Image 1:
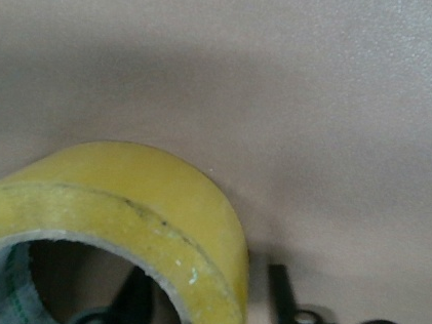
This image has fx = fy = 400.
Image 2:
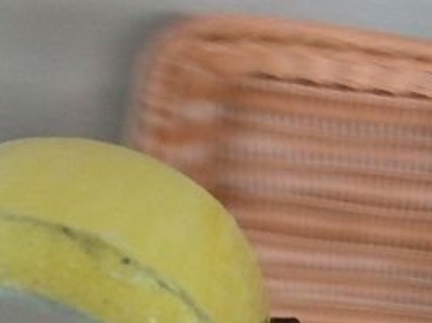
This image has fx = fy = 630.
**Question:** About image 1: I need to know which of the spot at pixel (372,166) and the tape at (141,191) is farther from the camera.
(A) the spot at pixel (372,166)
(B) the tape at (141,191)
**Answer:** A

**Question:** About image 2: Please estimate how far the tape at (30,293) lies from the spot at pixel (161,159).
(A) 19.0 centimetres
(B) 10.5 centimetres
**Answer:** A

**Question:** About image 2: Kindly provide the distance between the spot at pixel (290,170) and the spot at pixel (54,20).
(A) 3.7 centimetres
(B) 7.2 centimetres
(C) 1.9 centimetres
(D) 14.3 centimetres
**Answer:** D

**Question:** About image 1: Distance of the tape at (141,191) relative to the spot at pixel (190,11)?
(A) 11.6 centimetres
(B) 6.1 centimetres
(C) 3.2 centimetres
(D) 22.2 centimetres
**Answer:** B

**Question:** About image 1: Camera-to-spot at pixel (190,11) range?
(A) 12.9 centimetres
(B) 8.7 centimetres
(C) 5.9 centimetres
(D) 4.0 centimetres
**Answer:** A

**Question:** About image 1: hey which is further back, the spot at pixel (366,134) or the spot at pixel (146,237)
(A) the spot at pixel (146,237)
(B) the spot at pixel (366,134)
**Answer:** B

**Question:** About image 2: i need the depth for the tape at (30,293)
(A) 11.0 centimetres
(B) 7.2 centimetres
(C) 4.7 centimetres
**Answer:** A

